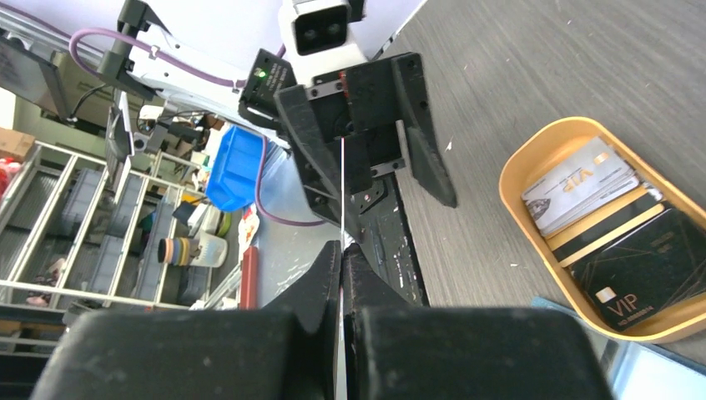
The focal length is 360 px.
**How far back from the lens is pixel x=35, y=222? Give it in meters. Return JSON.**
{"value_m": 3.411}

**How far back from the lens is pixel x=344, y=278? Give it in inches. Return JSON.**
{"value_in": 4.0}

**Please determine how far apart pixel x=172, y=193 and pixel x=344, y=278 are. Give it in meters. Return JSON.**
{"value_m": 4.748}

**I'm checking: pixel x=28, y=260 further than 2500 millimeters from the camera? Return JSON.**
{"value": true}

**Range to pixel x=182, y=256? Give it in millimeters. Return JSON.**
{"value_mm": 3550}

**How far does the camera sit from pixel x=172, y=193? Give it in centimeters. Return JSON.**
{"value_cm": 431.9}

